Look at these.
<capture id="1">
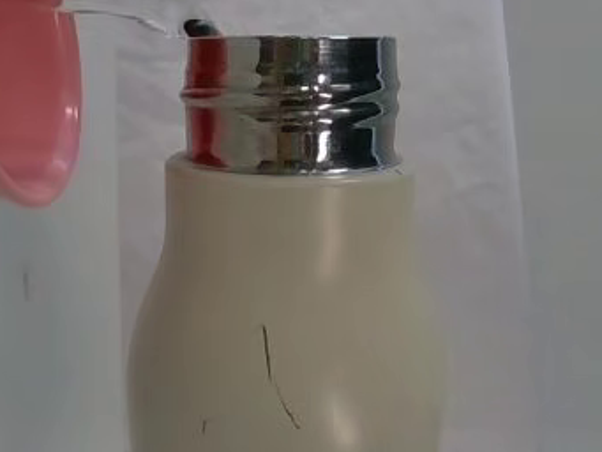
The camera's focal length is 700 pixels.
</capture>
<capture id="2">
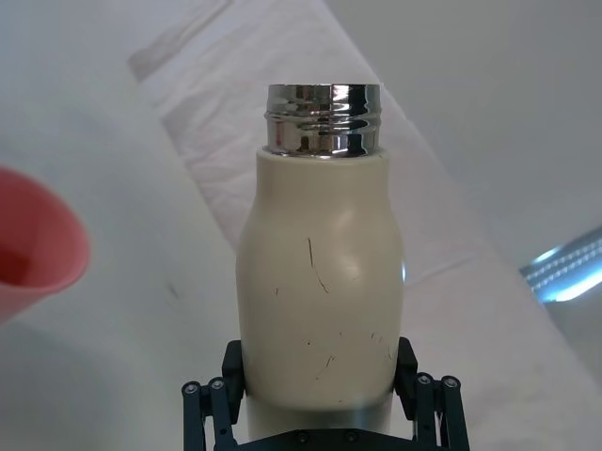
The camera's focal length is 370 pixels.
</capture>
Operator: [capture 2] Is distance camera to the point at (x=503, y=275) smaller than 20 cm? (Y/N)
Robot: N
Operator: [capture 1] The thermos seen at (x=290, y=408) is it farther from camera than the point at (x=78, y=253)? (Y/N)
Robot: N
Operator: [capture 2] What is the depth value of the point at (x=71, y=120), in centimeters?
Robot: About 38.7 cm.
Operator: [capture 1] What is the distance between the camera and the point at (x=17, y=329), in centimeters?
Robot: Roughly 30.9 cm from the viewpoint.
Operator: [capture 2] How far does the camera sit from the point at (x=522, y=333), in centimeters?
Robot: Roughly 47.8 cm from the viewpoint.
